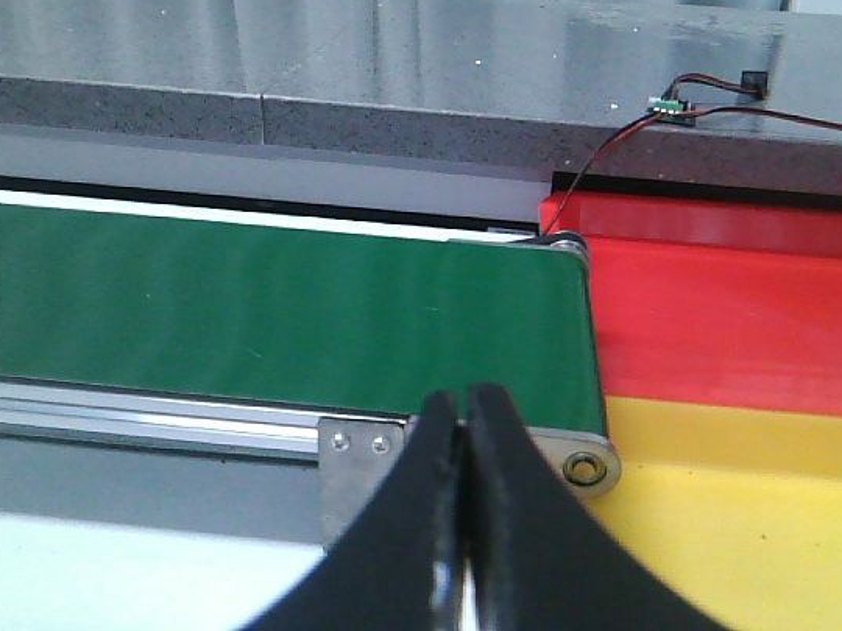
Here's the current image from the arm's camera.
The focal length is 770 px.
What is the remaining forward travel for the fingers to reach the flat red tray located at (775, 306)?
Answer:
15 inches
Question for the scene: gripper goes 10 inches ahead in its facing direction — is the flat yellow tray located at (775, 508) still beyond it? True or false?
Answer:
false
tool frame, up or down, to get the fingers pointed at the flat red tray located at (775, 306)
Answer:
down
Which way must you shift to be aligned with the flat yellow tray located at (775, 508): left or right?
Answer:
right
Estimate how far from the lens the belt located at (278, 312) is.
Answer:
14 inches
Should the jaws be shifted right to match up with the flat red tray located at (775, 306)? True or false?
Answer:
true
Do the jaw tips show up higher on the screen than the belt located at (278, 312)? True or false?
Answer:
false
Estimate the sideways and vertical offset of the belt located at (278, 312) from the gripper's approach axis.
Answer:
3 inches to the left, 3 inches down
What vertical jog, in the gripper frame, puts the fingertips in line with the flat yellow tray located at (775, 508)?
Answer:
7 inches down
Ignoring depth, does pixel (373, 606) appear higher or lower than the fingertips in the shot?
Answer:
lower
